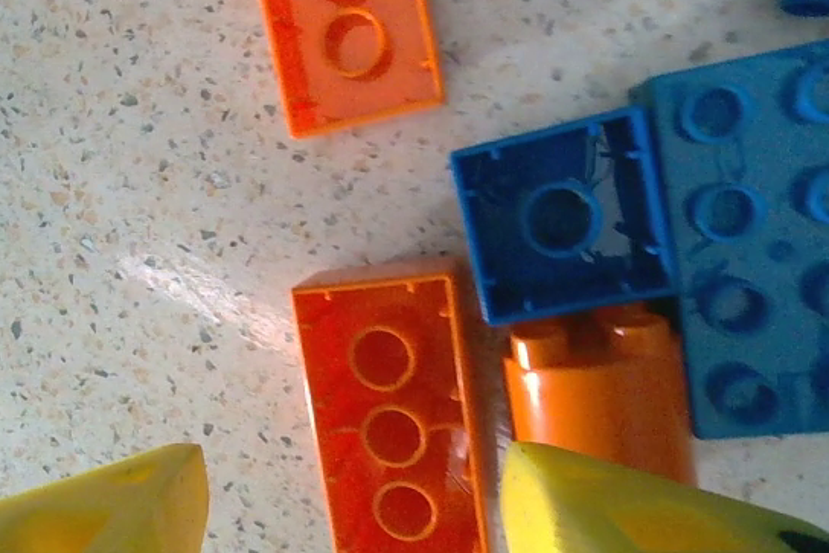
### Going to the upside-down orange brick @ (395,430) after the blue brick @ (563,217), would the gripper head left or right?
left

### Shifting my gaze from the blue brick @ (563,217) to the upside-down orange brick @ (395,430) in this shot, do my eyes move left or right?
left

